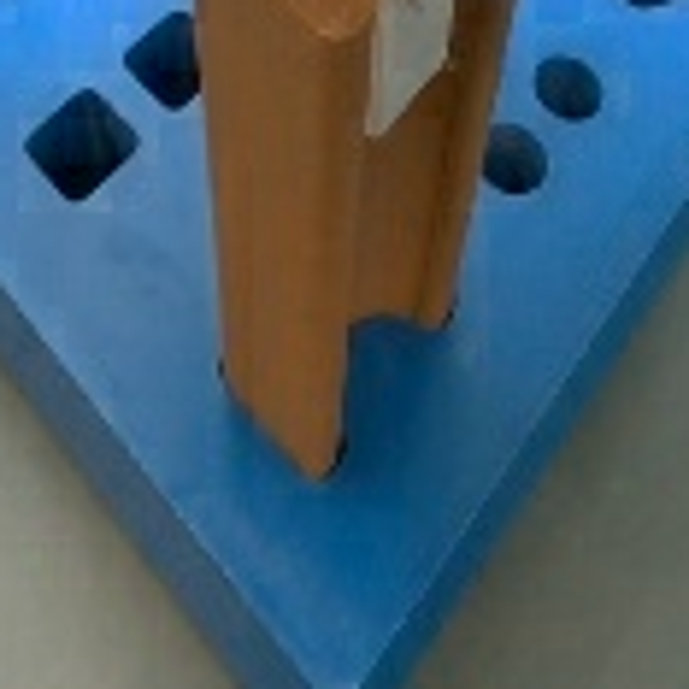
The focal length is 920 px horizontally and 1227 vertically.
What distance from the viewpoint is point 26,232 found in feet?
0.713

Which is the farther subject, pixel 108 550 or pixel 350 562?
pixel 108 550

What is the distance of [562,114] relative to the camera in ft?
0.870

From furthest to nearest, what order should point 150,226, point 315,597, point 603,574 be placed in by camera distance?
point 603,574 → point 150,226 → point 315,597

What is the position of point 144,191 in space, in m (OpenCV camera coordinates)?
(-0.050, -0.029, 0.224)

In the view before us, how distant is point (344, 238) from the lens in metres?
0.139

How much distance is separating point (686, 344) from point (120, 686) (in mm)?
175

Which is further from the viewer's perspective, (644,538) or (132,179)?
(644,538)

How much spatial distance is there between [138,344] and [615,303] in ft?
0.364

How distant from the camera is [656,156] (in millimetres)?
239

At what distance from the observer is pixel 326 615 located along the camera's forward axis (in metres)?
0.186

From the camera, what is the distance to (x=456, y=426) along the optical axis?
20.5cm

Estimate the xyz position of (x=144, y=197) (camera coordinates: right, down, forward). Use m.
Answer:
(-0.050, -0.027, 0.223)

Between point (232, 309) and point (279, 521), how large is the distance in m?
0.040

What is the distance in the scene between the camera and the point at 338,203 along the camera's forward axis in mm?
132

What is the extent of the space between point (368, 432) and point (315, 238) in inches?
2.80

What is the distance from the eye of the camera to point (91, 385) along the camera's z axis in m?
0.202

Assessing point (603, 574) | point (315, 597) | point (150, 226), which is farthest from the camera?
point (603, 574)

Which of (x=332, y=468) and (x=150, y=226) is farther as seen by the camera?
(x=150, y=226)

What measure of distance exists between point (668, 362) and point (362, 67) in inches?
7.40

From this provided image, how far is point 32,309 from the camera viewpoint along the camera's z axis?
0.208m

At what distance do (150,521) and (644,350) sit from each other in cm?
15.1

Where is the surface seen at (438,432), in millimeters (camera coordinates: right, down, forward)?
(20, 14, 204)
